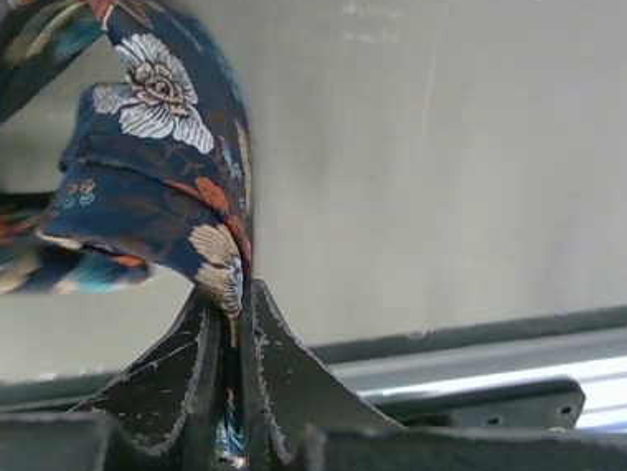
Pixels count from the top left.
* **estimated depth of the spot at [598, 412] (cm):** 37.6
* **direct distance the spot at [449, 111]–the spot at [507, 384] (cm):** 16.8
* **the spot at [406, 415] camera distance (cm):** 33.7
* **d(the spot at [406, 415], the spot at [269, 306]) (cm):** 23.2
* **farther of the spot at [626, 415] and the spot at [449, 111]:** spot at [626, 415]
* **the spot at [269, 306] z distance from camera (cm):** 12.5
